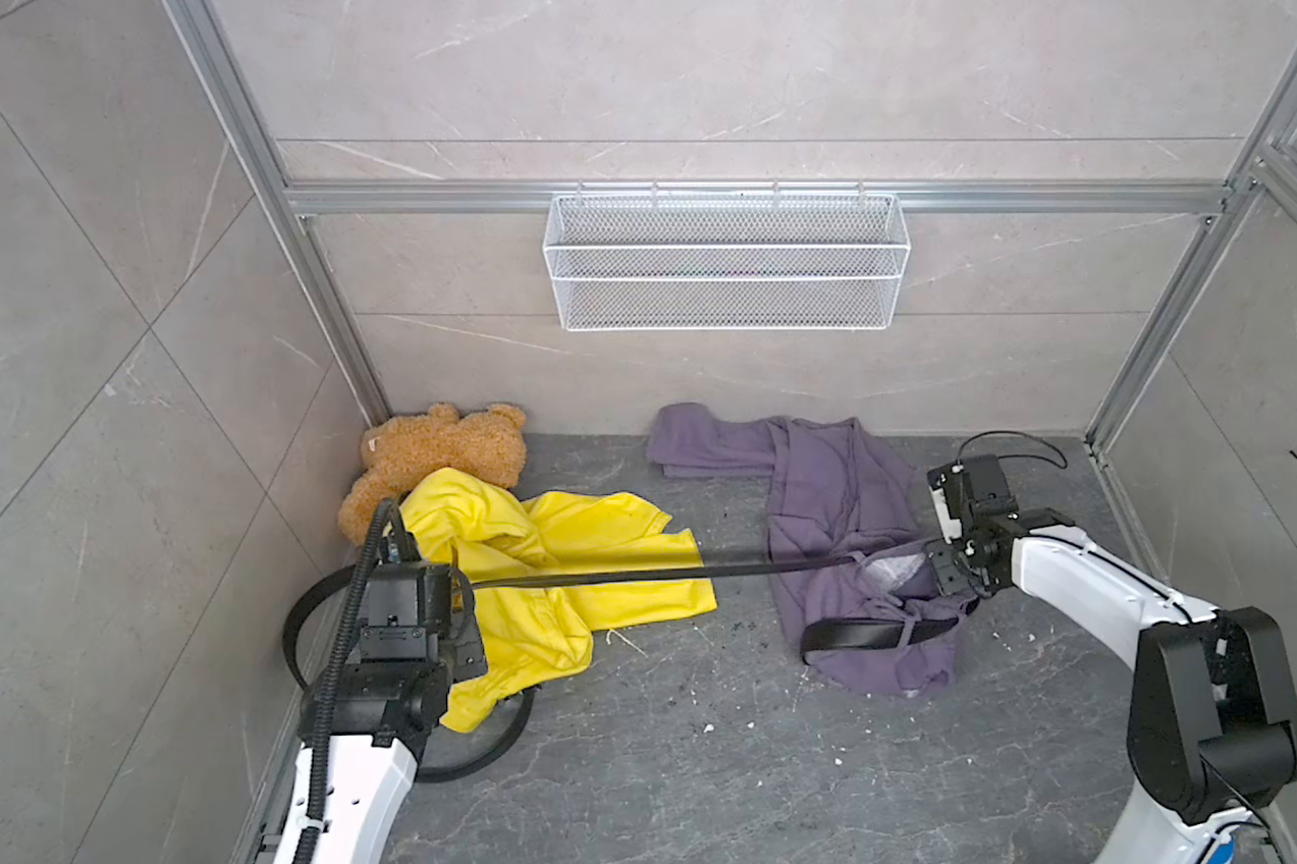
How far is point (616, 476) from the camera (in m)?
1.185
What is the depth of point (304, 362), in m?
1.018
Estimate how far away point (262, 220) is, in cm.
92.1
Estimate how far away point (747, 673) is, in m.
0.968
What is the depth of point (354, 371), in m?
1.118
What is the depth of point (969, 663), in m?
0.977
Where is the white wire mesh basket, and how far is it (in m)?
(633, 276), 0.951 m
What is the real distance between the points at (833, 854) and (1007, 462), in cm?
68.7
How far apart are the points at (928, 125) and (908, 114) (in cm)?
3.2
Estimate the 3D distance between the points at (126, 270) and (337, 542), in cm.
49.4
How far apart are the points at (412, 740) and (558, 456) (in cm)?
73.6
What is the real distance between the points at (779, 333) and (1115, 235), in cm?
46.5
